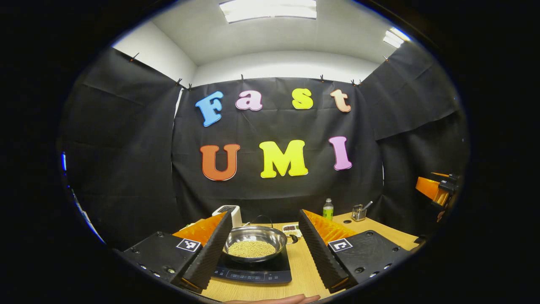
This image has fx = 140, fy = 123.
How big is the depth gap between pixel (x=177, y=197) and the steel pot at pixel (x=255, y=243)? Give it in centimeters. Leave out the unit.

39.6

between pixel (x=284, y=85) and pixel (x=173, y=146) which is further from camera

pixel (x=284, y=85)

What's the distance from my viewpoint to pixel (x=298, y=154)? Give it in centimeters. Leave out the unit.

92.8

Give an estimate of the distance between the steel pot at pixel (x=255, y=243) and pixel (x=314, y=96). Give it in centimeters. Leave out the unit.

119.7

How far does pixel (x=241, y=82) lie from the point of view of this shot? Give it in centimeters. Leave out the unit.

104.6

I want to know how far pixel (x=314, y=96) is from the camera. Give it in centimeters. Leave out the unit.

99.6

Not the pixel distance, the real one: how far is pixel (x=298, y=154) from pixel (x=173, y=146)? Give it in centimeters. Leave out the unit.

96.9

